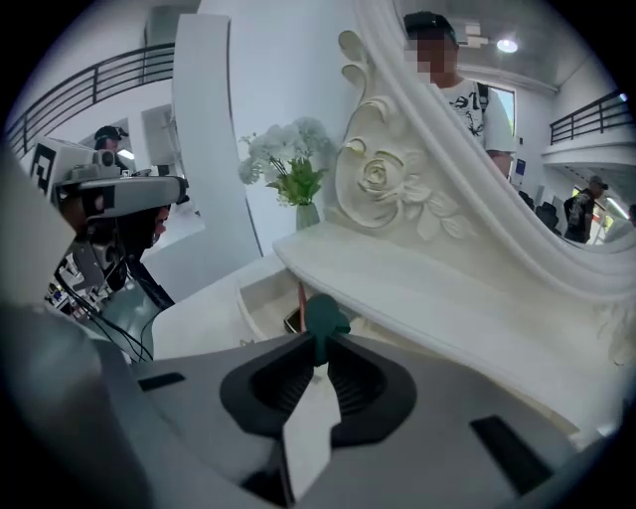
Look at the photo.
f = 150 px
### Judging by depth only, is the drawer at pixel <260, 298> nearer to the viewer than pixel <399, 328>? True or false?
False

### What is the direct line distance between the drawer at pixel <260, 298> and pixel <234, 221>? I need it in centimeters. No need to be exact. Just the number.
67

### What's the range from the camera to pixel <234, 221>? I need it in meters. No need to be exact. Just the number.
0.72

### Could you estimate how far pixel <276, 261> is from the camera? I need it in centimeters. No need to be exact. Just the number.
36

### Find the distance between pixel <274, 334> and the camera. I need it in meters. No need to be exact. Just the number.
0.20

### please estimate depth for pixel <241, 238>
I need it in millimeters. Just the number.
788

